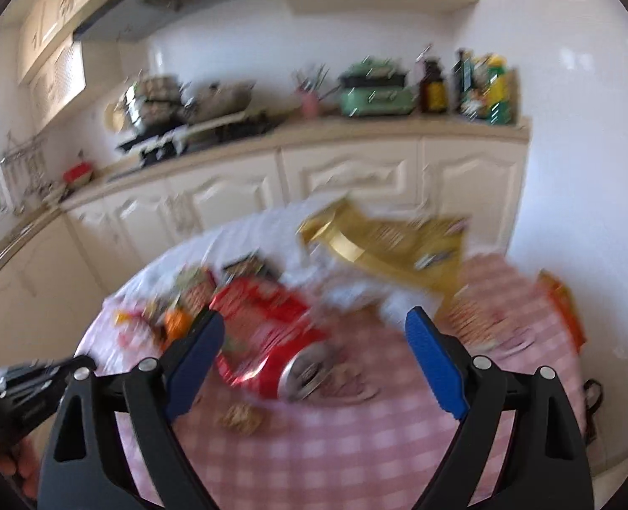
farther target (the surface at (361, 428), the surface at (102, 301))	the surface at (102, 301)
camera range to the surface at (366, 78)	64 cm
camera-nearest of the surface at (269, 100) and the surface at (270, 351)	the surface at (270, 351)
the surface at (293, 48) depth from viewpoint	91 cm
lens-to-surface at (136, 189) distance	77 cm
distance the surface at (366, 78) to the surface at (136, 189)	88 cm
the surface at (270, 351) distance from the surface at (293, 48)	126 cm
